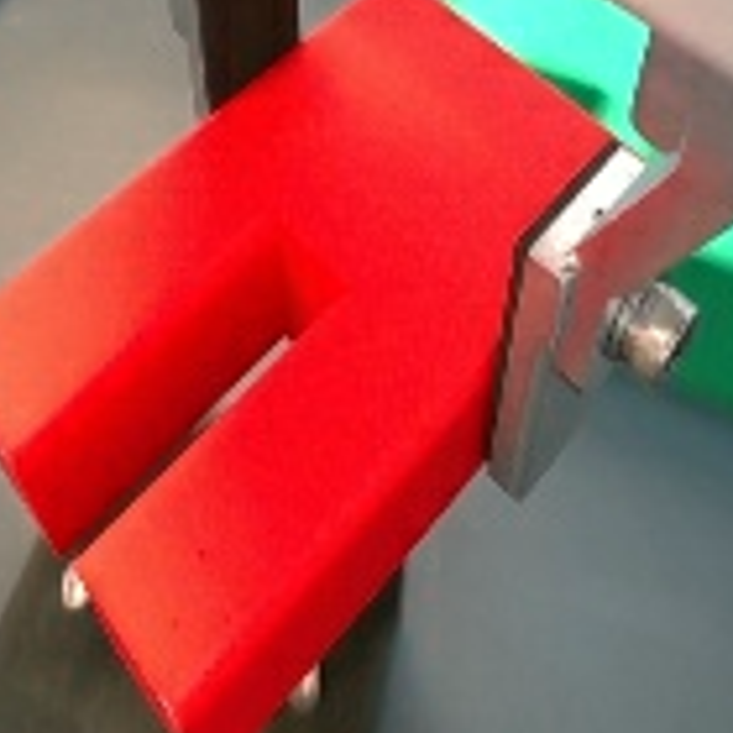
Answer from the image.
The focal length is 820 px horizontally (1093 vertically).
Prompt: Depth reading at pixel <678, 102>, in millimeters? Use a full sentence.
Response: Seen from the camera, pixel <678, 102> lies at a depth of 101 millimetres.

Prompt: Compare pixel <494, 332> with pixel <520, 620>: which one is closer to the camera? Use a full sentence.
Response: Of pixel <494, 332> and pixel <520, 620>, nearest the camera position is pixel <494, 332>.

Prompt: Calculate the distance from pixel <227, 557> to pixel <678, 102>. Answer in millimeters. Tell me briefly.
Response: The Euclidean distance from pixel <227, 557> to pixel <678, 102> measures 74 millimetres.

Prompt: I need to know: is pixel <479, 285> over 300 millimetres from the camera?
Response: No

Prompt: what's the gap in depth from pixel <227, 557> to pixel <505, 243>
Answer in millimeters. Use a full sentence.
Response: Pixel <505, 243> sits deeper in the scene than pixel <227, 557>, by 26 millimetres.

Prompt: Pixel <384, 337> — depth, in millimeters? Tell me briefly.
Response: The camera depth at pixel <384, 337> is 133 millimetres.

